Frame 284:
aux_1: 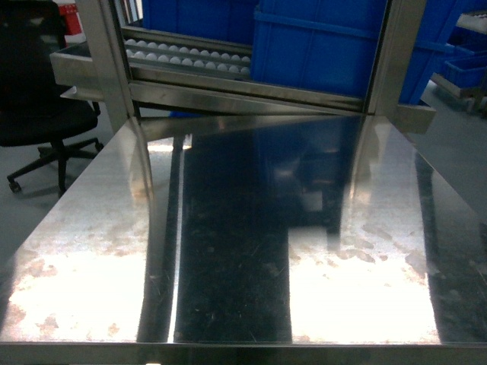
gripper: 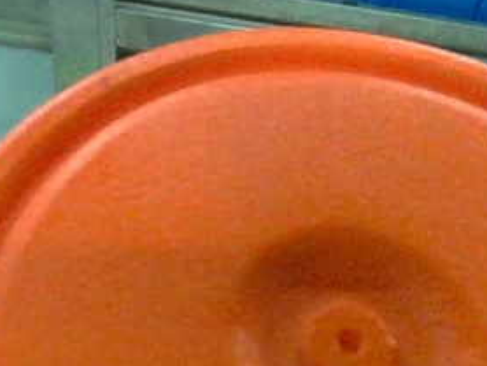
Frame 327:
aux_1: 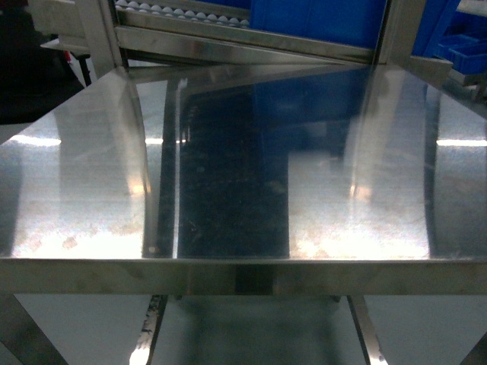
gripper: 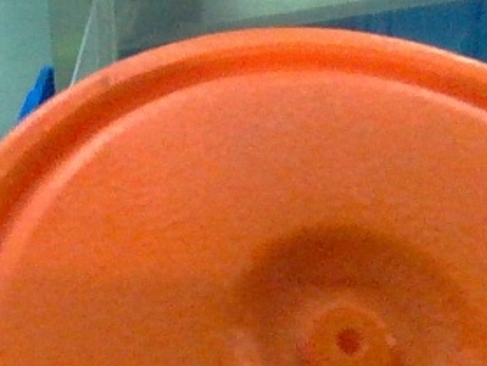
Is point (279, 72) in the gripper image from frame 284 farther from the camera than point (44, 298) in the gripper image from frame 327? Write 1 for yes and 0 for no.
1
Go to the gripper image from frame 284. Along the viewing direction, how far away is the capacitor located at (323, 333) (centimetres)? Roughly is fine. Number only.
8
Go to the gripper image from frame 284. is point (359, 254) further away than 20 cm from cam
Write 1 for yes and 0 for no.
0
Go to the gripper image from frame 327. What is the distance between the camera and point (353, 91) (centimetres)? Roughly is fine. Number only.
8
